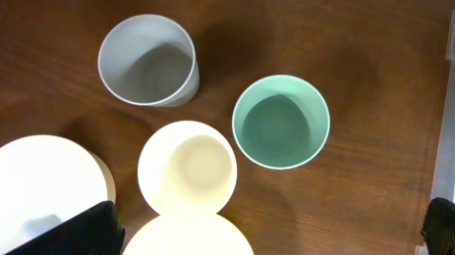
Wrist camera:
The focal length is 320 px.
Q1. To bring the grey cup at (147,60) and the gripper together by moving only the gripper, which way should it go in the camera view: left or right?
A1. left

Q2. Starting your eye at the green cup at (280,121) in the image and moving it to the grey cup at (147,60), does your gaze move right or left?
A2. left

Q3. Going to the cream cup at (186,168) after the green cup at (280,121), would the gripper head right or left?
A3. left

